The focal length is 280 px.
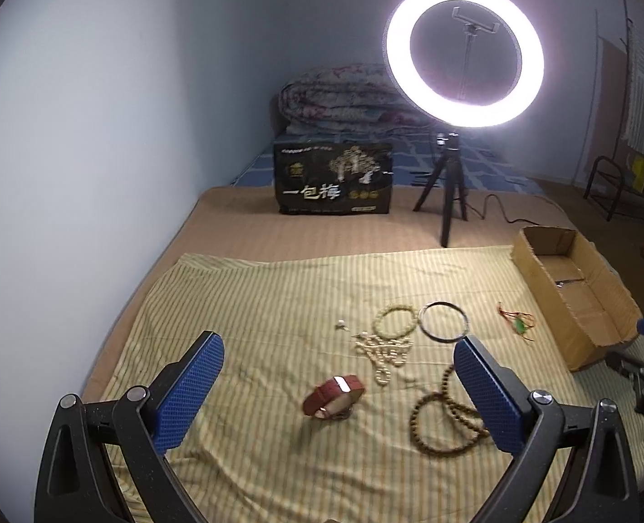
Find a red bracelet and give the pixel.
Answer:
[332, 396]

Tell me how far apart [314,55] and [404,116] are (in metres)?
0.62

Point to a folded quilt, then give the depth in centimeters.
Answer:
(344, 99), 104.4 centimeters

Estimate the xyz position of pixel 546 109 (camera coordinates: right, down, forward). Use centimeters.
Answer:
(151.8, -104.1, 122.6)

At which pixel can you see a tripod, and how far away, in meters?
(464, 56), 0.308 meters

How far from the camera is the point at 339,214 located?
568mm

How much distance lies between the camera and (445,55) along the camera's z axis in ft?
1.05

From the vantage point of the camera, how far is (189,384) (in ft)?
0.26

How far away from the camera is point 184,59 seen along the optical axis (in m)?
0.46

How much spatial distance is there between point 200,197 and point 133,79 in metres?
0.35

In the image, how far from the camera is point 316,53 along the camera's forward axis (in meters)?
1.19

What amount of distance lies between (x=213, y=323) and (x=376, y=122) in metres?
1.09

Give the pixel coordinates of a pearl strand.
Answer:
(382, 353)

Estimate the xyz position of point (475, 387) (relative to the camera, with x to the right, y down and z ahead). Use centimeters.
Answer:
(5.4, 4.6, 8.2)

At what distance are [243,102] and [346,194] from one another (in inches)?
22.84

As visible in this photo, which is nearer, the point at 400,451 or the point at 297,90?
the point at 400,451

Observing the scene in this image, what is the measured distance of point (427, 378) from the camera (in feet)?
0.93

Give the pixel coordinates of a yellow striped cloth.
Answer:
(267, 314)

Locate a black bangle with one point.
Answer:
(444, 321)

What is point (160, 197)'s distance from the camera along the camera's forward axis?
1.603 ft

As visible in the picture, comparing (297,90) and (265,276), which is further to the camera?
(297,90)

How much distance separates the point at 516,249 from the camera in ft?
1.31

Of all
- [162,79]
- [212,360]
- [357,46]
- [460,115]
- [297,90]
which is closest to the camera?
[212,360]
